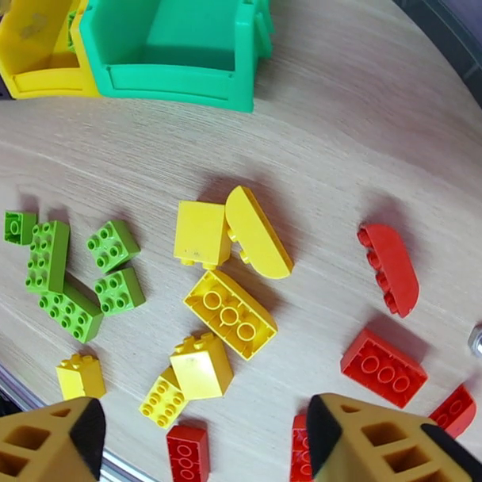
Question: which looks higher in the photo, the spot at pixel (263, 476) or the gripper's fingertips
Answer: The gripper's fingertips

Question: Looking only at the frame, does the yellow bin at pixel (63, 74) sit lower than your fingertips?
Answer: No

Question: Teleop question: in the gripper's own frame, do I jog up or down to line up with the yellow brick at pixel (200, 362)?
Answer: Down

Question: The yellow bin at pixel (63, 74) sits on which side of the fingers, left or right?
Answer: Left

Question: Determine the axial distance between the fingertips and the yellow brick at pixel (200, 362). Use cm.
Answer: 10.8 centimeters

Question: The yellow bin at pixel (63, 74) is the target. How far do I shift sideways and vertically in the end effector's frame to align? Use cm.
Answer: Left: 11.5 centimeters and up: 10.9 centimeters

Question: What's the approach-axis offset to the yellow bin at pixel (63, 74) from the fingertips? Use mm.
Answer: 211 millimeters

